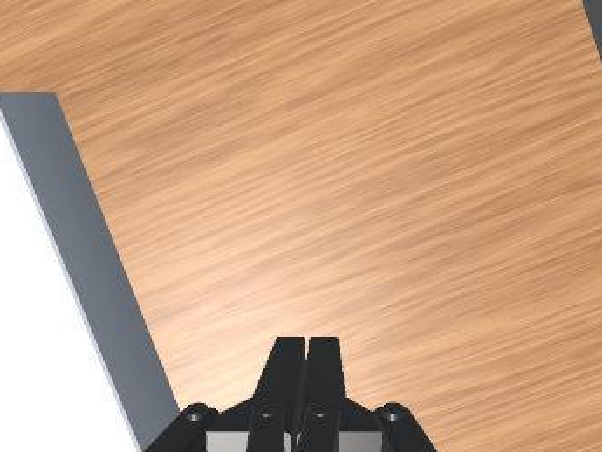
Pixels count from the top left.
The camera sees the point at (519, 28) at a depth of 15.9 centimeters.
From the point at (49, 4) to the point at (203, 35) it is 4.6 centimeters.
The point at (49, 4) has a depth from the camera of 16.9 centimeters.
The z-distance from the camera to the point at (184, 367) is 19.4 centimeters.
